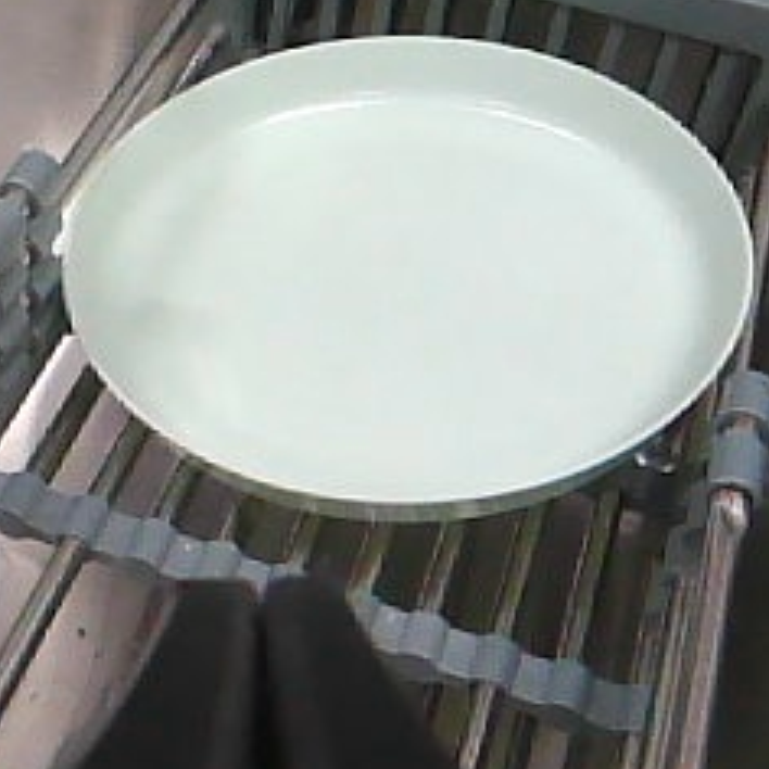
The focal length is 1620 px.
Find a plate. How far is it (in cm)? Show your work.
Location: (408, 278)
Endpoints: (66, 278), (751, 278)
Span in the image = 751 - 66 = 685 px
Actual span ≈ 17.0 cm
Depth = focal length × actual span / span in the image = 1620 × 17.0 / 685 = 40.2 cm
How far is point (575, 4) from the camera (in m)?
0.47
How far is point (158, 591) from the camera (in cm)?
34.9
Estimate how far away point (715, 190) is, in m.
0.43
